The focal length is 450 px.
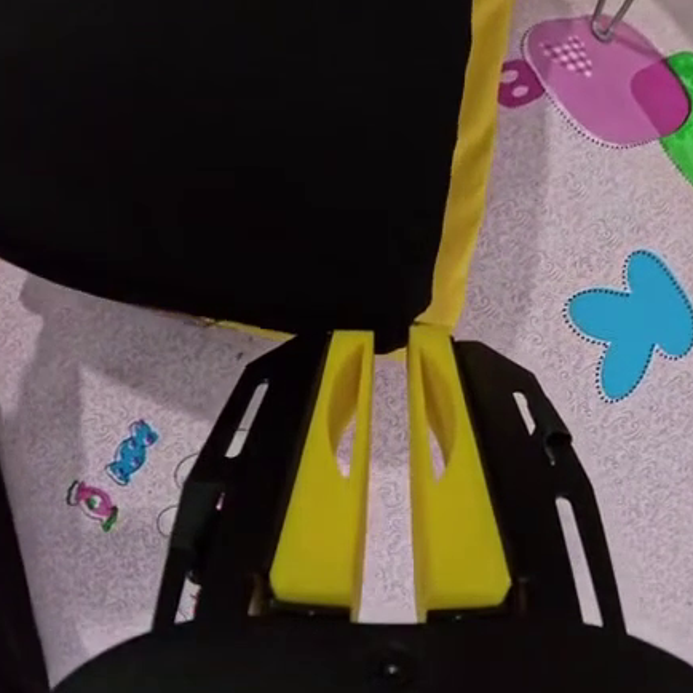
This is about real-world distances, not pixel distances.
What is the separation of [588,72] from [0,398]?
59.5cm

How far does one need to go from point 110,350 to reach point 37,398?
0.09 metres

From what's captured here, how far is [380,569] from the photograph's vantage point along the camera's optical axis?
0.30 metres

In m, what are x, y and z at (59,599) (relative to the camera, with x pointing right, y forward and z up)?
(-0.249, 0.311, -0.218)

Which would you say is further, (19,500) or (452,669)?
(19,500)

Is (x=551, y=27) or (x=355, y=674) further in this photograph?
(x=551, y=27)

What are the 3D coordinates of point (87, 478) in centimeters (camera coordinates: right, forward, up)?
(-20.6, 31.9, -10.5)

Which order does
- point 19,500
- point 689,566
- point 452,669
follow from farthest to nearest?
point 19,500
point 689,566
point 452,669

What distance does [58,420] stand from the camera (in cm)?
32.5

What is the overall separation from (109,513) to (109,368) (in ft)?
0.37

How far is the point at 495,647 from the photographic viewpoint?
0.05 m

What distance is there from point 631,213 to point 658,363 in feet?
0.40

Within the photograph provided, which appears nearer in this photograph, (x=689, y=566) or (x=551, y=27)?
(x=689, y=566)

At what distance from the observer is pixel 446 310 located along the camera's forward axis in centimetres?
23.4

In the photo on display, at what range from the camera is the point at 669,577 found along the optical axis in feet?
0.90

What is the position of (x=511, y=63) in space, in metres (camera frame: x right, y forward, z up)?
(0.141, 0.326, 0.246)

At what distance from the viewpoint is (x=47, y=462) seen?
1.057 feet

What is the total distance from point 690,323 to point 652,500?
14.3 cm

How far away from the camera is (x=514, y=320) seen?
12.13 inches

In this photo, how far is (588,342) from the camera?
301mm

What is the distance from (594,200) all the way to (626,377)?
0.14m

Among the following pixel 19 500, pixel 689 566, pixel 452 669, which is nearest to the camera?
pixel 452 669

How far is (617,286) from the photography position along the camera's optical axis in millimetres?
302
